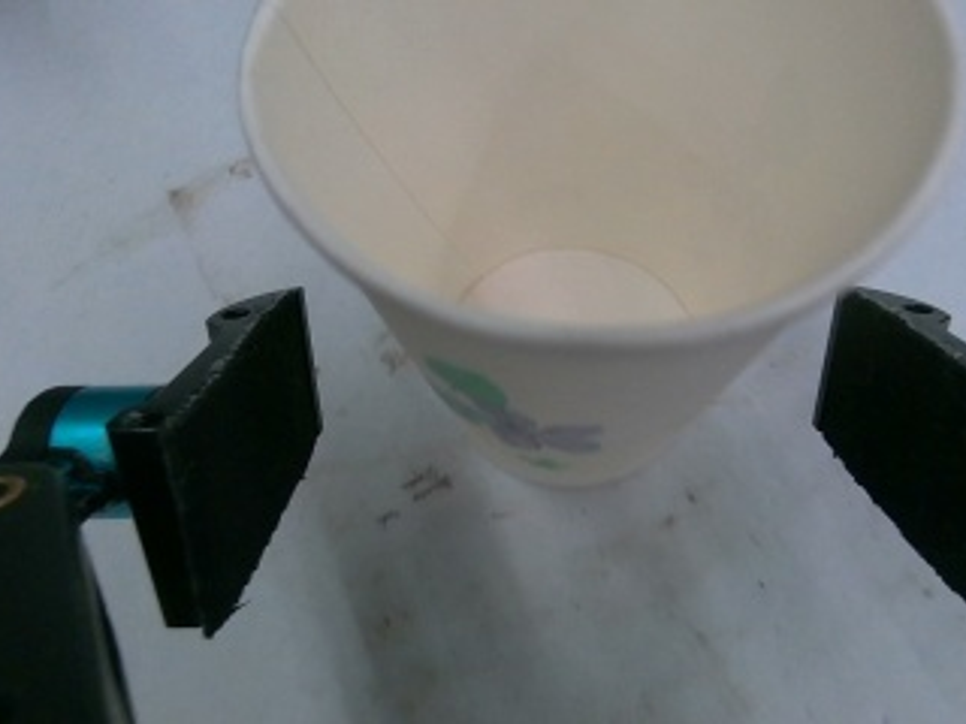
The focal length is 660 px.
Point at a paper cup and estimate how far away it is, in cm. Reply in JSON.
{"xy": [602, 197], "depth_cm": 13.2}
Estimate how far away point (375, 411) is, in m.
0.134
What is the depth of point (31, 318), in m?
0.147
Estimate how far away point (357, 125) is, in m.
0.089
